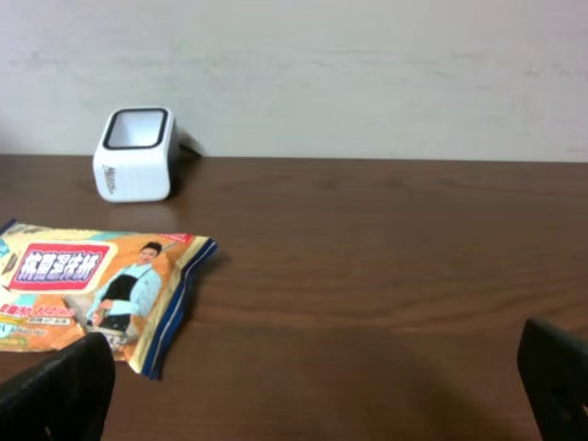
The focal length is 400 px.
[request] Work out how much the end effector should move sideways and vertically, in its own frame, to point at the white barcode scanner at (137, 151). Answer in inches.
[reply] Left: 8.0 inches, down: 2.0 inches
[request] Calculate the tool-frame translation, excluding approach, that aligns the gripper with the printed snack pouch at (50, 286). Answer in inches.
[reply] Left: 7.9 inches, down: 4.1 inches
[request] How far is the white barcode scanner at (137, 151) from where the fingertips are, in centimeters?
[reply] 43.8 centimeters
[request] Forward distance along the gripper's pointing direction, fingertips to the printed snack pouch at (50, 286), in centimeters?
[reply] 18.4 centimeters
